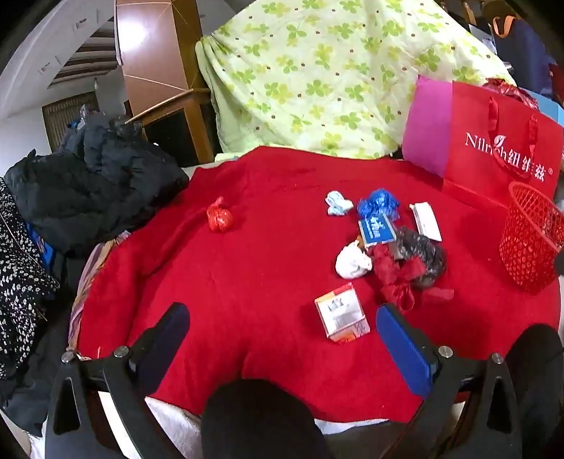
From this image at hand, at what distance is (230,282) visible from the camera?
39.8cm

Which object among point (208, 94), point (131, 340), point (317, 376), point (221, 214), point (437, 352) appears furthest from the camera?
point (208, 94)

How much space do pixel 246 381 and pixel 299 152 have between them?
2.553ft

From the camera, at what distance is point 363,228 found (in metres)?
0.373

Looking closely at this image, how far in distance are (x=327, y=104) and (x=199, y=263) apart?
960mm

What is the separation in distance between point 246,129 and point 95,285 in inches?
40.12

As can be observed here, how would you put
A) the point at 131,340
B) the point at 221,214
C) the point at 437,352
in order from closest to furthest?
the point at 437,352
the point at 131,340
the point at 221,214

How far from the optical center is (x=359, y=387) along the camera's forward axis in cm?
21.0

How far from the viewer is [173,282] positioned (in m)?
0.423

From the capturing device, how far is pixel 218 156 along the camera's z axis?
995 mm

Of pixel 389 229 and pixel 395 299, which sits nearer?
pixel 395 299

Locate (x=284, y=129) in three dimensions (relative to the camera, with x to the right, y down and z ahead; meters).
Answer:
(0.012, -0.459, 0.938)

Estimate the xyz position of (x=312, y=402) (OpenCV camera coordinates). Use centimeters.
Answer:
(3.9, 21.5, 21.0)

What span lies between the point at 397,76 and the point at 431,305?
0.944 meters

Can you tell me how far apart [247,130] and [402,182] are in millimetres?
834

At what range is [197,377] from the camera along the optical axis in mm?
264

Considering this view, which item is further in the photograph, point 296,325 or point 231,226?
point 231,226

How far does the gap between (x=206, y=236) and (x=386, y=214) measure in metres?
0.432

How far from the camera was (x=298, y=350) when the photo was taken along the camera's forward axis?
27.2 cm

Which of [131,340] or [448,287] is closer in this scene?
[448,287]

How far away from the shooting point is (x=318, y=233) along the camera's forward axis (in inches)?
18.68

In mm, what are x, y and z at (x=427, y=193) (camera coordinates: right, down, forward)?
(413, -107, 522)

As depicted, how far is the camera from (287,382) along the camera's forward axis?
9.39 inches
